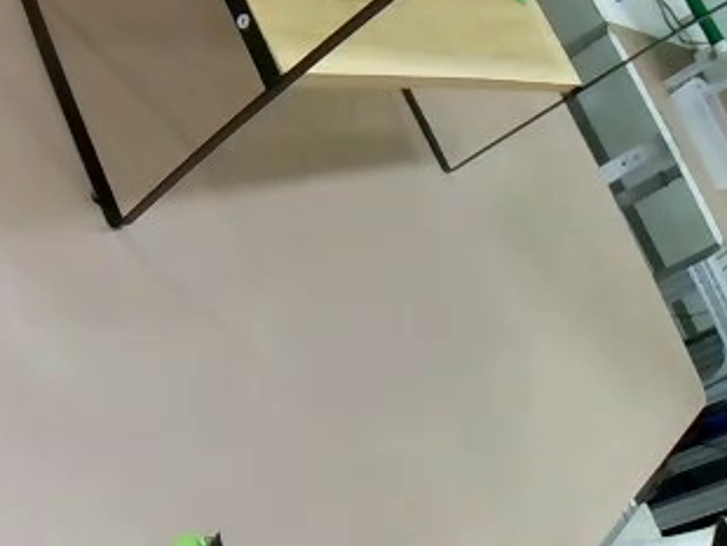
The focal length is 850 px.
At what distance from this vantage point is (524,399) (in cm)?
74.3

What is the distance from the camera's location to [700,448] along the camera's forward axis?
2288 mm

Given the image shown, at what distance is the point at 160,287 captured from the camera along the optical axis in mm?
500

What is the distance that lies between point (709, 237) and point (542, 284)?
1.267 metres

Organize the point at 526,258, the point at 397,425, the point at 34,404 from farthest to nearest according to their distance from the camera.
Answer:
the point at 526,258 → the point at 397,425 → the point at 34,404

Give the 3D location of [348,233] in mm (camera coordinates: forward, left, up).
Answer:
(657, 12, 31)

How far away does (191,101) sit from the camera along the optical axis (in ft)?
1.944

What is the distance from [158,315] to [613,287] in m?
0.653

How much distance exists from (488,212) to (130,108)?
0.412 metres

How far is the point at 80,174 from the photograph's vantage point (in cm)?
49.1

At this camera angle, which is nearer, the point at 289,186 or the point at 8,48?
the point at 8,48

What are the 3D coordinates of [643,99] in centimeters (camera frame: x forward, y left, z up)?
(193.3, -66.8, 42.1)

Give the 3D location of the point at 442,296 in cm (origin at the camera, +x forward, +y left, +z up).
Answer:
(71.5, -6.6, -2.0)

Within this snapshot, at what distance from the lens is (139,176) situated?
1.724 ft

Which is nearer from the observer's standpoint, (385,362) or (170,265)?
(170,265)

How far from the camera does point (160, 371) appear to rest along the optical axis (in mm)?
474

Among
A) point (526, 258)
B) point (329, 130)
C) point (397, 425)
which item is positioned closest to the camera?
point (397, 425)

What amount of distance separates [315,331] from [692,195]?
1.588 metres

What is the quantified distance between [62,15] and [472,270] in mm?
422

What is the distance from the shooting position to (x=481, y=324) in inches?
29.33

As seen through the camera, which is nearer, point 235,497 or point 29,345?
point 29,345

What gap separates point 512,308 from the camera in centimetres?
79.2

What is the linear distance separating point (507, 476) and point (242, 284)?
0.919ft
